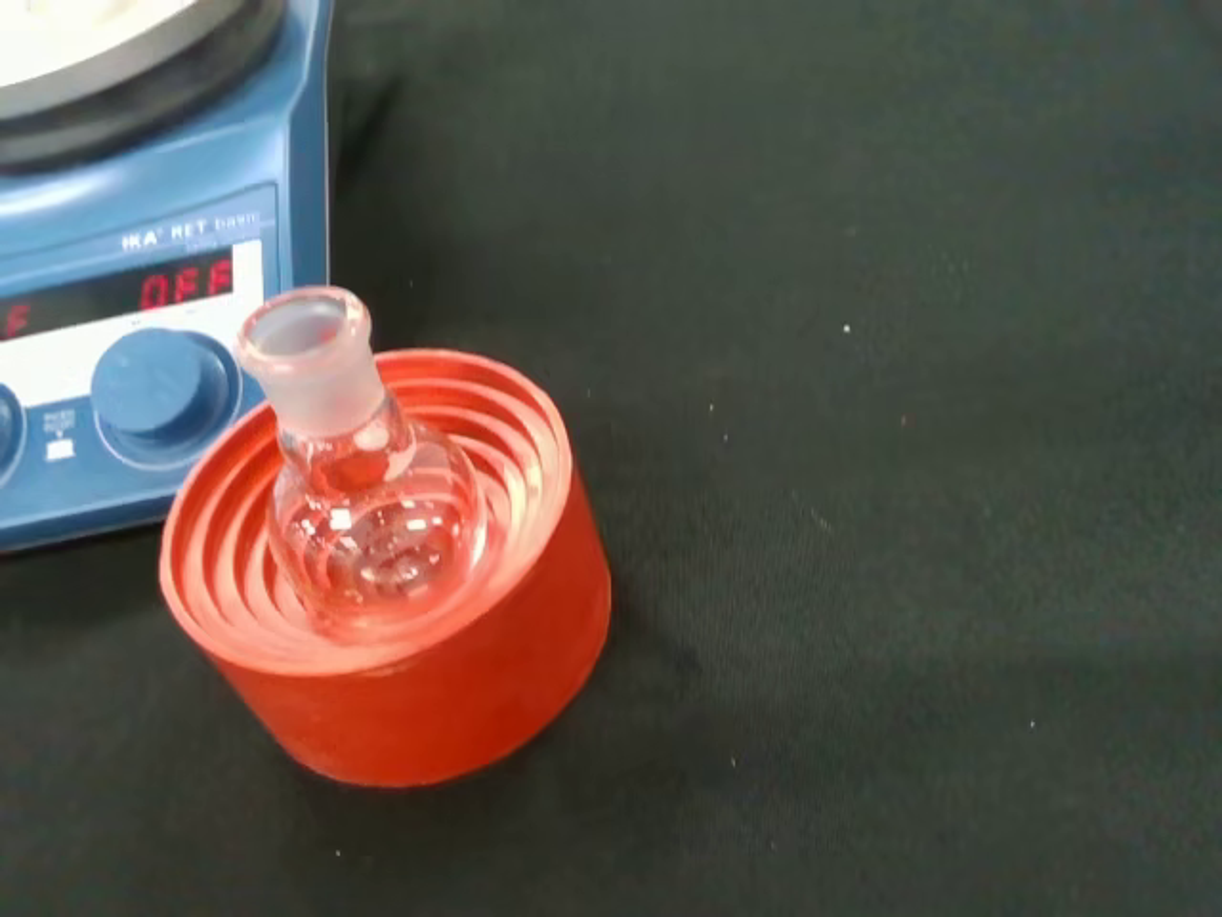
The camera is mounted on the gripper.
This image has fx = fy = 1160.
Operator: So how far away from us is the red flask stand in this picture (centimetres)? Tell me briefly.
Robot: 24.4 centimeters, roughly.
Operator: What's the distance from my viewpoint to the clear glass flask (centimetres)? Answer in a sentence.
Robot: That's 25.3 centimeters.
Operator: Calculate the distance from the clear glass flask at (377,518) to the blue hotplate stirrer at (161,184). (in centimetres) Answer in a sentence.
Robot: I get 16.2 centimeters.
